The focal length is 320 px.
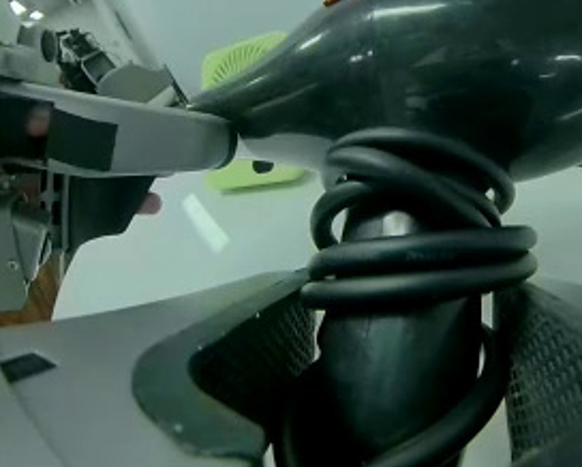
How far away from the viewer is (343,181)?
99 mm

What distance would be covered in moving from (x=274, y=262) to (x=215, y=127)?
0.537 feet

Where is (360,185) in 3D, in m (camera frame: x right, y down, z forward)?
(0.020, -0.014, 0.095)

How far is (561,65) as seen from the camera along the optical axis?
2.32 inches

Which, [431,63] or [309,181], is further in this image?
[309,181]

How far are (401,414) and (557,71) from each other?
0.11 m

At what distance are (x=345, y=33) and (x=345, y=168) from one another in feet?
0.14

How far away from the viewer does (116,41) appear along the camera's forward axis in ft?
10.62

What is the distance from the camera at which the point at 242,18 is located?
752 mm

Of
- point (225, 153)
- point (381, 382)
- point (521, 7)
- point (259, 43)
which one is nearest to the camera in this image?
point (521, 7)

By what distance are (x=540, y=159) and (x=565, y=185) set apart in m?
0.15

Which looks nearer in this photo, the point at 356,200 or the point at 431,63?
the point at 431,63

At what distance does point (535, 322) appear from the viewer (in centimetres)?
7.5

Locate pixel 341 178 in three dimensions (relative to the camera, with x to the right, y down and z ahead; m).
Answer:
(0.015, -0.016, 0.100)

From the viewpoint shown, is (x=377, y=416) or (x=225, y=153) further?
(x=225, y=153)

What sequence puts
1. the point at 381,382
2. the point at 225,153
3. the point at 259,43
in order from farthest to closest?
the point at 259,43
the point at 225,153
the point at 381,382

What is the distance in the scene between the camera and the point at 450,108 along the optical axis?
0.08 metres

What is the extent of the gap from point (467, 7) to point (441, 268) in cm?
7.4

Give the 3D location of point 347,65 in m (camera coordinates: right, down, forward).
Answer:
(0.015, -0.051, 0.090)

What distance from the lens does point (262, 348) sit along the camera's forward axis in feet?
0.31

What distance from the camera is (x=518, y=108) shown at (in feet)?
0.24

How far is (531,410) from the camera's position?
0.08 metres

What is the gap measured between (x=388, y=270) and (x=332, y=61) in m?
0.07
